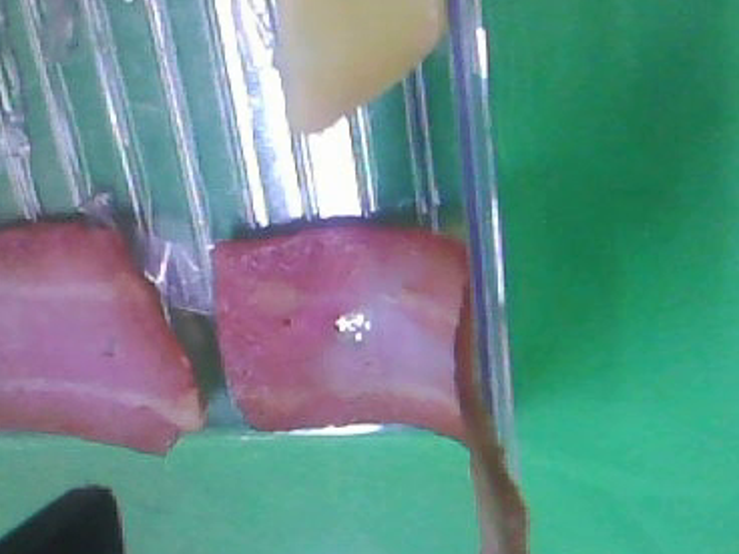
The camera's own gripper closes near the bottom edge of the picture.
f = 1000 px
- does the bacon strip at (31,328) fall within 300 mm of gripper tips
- Yep.
